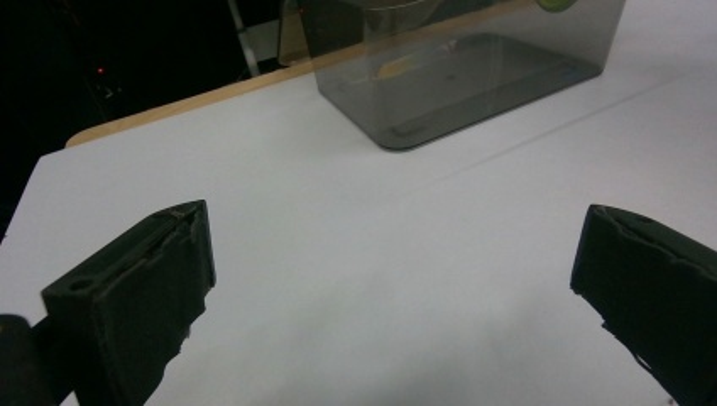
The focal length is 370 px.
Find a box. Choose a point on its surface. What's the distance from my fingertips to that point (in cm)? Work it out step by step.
Where the fingertips would meet: at (389, 227), depth ≈ 11.4 cm
Box: at (428, 63), depth ≈ 23.7 cm
Ahead = object depth − fingertip depth = 23.7 − 11.4 = 12.3 cm
Right of the fingertips ≈ 3.6 cm
Down from the fingertips ≈ -9.8 cm
Total distance = √(ahead² + right² + down²) = √(12.3² + 3.6² + (-9.8)²) = 16.1 cm
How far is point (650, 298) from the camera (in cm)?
6.7
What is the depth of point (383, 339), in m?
0.163
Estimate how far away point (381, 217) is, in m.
0.223
